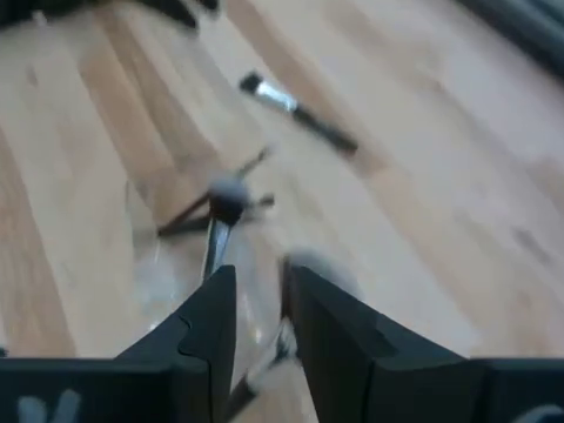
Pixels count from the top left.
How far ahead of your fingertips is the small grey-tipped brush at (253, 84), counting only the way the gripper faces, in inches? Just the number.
11.5
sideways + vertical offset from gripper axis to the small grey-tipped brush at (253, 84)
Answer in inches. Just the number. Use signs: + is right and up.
[0.5, 1.7]
